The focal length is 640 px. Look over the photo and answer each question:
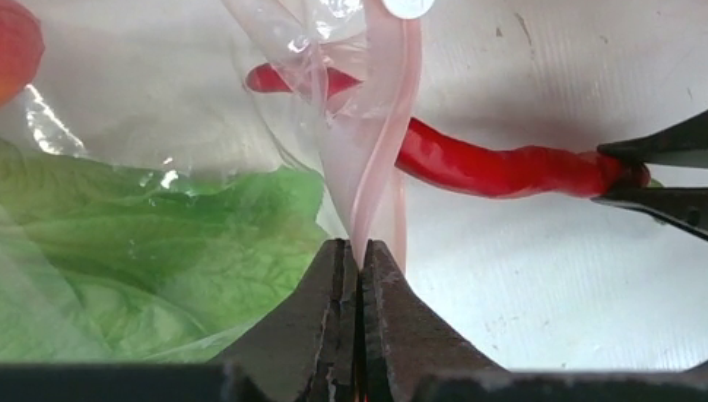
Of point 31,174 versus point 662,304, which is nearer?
point 31,174

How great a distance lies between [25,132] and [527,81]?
0.251m

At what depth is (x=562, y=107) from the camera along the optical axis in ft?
1.177

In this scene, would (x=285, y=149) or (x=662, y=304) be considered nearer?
(x=285, y=149)

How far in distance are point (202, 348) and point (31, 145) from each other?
0.113 meters

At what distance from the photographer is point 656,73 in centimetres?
37.8

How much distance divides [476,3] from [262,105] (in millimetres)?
132

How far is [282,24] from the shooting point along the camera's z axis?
0.936 ft

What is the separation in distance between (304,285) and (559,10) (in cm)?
29.8

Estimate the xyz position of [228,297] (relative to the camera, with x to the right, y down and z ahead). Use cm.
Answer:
(-5.7, 4.3, 28.6)

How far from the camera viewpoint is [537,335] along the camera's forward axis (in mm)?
361

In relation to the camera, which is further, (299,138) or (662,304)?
(662,304)

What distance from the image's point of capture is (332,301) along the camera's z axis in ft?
0.341

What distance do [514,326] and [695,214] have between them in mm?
121

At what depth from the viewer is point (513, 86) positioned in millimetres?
347

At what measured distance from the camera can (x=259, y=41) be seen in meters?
0.287

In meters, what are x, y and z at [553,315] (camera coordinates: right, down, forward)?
(0.112, 0.065, 0.364)

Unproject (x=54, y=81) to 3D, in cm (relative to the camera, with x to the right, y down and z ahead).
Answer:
(-12.7, -5.1, 26.8)

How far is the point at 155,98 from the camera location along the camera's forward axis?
0.927 ft

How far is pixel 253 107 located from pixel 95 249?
0.301 feet

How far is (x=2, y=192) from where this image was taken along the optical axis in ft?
0.853
